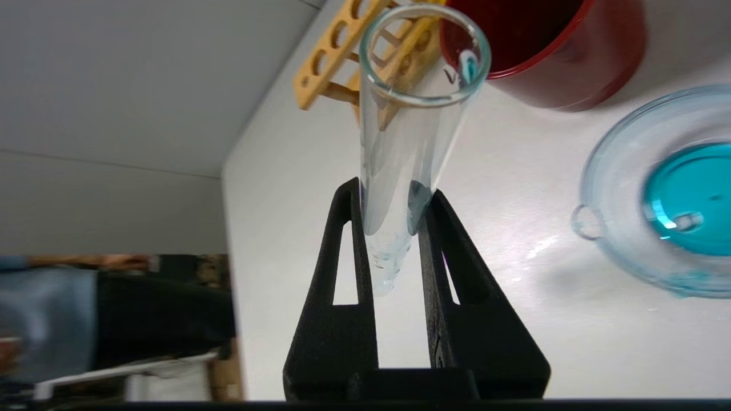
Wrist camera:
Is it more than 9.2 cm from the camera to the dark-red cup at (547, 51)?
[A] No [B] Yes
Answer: [B]
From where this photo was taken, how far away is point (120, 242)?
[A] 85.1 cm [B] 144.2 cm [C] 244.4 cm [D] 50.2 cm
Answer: [A]
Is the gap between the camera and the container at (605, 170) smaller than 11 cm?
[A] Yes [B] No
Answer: [B]
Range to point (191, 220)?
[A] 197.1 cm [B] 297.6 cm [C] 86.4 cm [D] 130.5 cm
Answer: [C]
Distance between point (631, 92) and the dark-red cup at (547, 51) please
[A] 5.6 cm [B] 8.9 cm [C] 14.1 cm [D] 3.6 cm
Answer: [B]
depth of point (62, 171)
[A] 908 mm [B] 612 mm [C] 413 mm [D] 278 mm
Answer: [B]
